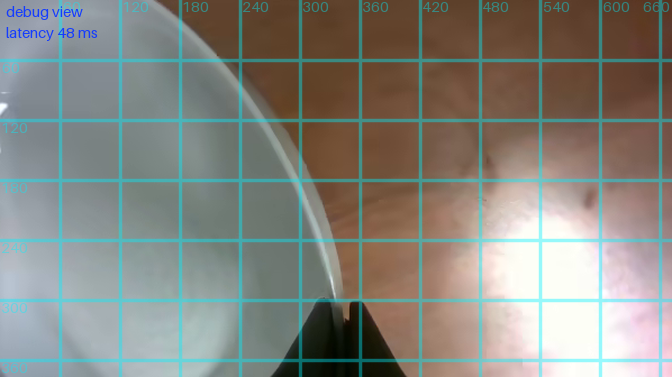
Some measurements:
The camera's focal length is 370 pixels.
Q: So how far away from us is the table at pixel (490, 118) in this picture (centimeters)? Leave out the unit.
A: 29.8
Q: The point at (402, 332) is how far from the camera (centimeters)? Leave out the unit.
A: 33.9
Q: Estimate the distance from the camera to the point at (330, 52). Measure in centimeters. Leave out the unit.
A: 28.7
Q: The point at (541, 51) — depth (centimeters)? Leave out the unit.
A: 28.7
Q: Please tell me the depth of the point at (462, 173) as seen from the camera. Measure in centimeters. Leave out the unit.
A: 30.8
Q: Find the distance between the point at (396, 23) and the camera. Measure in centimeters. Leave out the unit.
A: 28.2
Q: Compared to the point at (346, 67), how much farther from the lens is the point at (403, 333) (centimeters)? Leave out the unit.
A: 4.9
